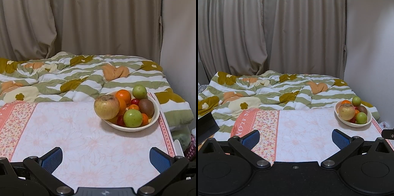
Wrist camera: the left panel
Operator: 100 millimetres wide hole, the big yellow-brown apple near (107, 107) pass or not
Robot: Yep
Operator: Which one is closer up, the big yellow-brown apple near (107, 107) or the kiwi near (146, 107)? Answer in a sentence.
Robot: Of the big yellow-brown apple near (107, 107) and the kiwi near (146, 107), the one in front from the camera's view is the big yellow-brown apple.
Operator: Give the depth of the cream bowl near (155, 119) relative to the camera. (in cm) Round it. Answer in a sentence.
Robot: In camera coordinates, the cream bowl near (155, 119) has a depth of 40 centimetres.
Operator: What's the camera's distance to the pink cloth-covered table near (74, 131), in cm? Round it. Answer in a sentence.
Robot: The pink cloth-covered table near (74, 131) is at a depth of 42 centimetres.
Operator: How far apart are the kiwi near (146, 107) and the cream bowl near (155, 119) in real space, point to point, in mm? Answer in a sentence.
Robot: Taking depth into account, the kiwi near (146, 107) and the cream bowl near (155, 119) are 57 millimetres apart.
